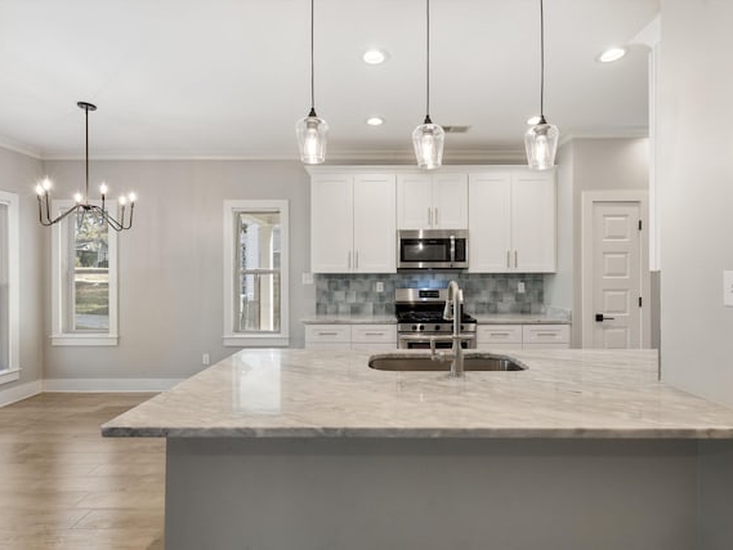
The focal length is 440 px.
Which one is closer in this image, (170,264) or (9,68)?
(9,68)

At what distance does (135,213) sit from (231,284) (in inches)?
51.8

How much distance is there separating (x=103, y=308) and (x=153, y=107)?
254cm

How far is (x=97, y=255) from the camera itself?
16.6ft

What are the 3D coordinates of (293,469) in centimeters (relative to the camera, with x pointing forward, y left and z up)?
(145, 24, -63)

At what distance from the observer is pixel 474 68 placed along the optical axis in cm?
293

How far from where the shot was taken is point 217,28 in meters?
2.48

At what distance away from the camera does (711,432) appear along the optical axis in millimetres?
1154

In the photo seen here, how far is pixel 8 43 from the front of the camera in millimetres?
2663

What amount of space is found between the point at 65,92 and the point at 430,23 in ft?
9.02

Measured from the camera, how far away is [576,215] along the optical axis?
4097 mm

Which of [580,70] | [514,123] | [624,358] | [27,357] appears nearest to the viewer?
[624,358]

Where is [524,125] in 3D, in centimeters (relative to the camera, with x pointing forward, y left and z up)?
(398, -144, 135)

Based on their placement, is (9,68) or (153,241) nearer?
(9,68)

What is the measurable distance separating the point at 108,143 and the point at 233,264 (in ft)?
5.73

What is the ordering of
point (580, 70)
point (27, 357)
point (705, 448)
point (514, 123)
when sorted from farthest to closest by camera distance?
point (27, 357), point (514, 123), point (580, 70), point (705, 448)

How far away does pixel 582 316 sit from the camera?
4065 millimetres

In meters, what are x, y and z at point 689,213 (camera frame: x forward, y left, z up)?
(1.50, -1.12, 0.21)

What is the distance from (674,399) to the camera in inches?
56.3

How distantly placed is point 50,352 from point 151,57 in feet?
12.3

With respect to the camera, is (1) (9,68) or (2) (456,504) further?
(1) (9,68)

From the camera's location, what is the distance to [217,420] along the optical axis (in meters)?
1.27

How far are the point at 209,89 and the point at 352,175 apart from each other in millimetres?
1615
